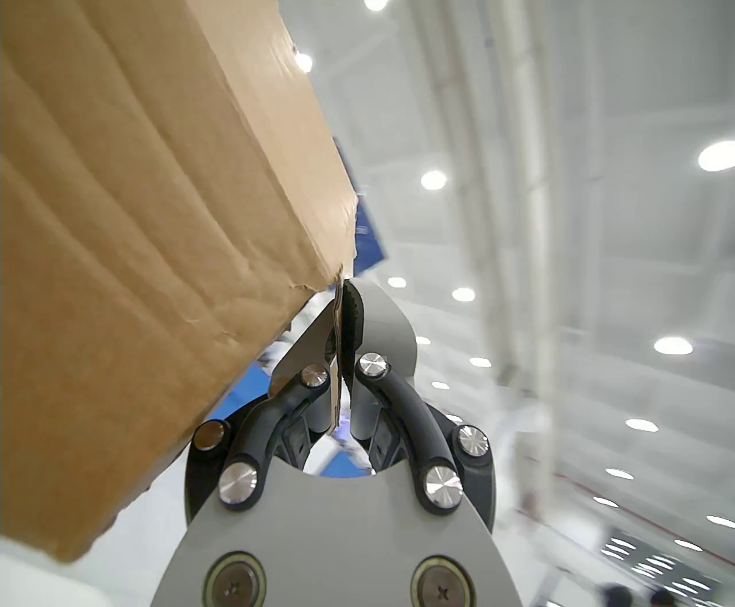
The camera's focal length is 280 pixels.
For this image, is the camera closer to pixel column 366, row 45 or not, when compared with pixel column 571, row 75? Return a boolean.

false

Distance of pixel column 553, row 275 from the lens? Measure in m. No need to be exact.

3.2 m

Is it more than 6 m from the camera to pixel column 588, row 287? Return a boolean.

false

